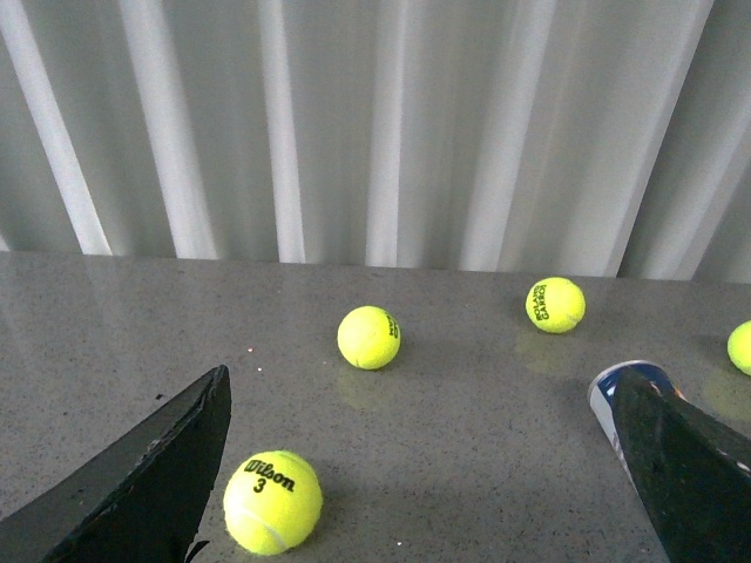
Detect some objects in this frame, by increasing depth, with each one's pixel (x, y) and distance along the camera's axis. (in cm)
1. yellow tennis ball: [272, 502]; 31.0 cm
2. yellow tennis ball: [369, 338]; 47.9 cm
3. yellow tennis ball: [739, 340]; 53.6 cm
4. yellow tennis ball: [554, 304]; 56.0 cm

